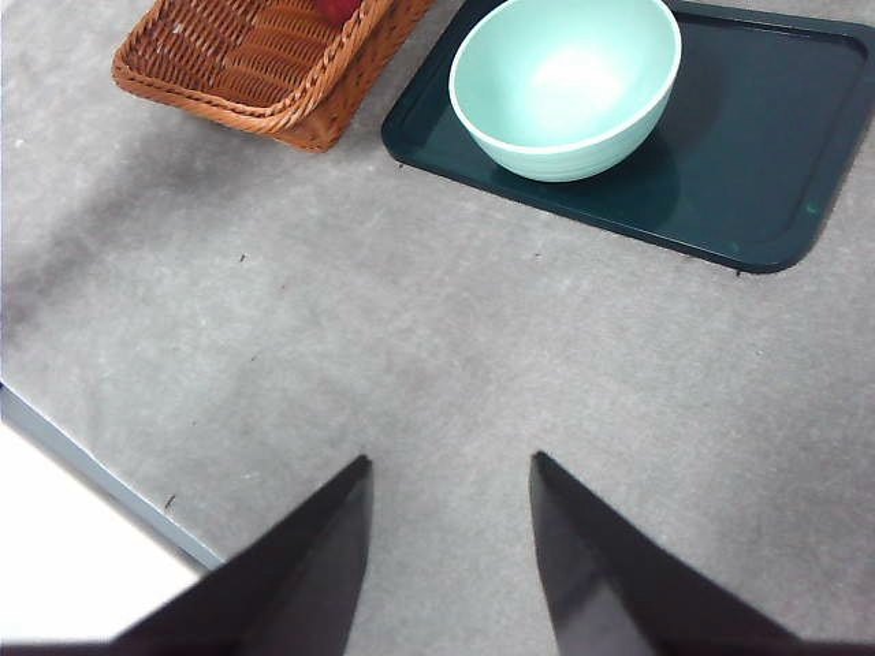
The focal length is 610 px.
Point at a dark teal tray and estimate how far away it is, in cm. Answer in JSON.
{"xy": [733, 181], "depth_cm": 32.8}
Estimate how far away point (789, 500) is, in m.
0.263
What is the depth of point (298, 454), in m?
0.337
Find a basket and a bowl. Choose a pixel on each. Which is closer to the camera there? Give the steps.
Basket: at (263, 67), depth ≈ 47.2 cm
Bowl: at (561, 82), depth ≈ 38.1 cm
Compare the depths: 38.1 < 47.2
Answer: bowl
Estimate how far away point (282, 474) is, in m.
0.334
